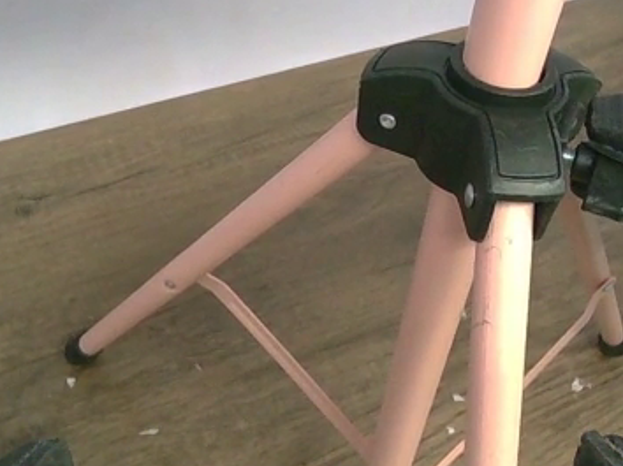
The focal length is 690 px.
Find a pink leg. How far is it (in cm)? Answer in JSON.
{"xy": [444, 261], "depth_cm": 20.8}
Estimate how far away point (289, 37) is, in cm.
64.5
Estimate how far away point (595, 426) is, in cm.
40.8
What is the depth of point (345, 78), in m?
0.659
